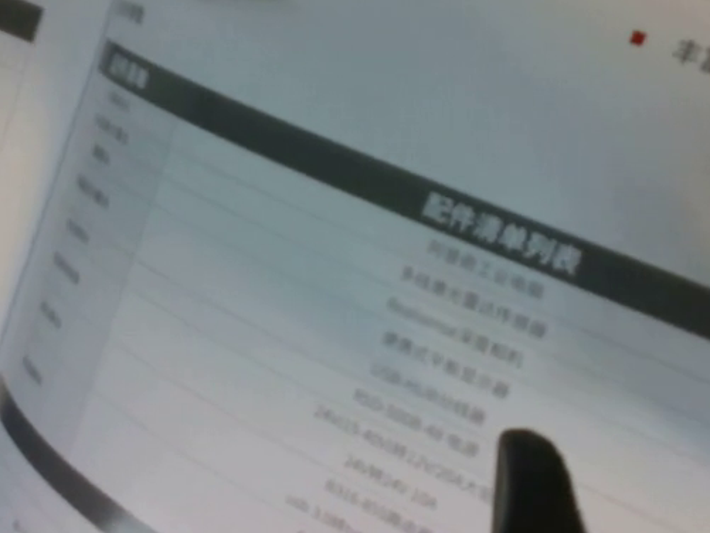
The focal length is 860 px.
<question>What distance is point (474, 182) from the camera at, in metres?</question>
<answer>0.138 m</answer>
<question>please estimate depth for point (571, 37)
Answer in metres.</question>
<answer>0.132 m</answer>
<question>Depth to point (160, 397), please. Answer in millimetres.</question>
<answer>165 mm</answer>
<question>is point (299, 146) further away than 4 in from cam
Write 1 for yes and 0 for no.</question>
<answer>1</answer>
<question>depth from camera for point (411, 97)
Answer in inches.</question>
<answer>5.6 in</answer>
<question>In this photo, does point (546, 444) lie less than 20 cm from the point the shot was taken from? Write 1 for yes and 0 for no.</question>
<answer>1</answer>
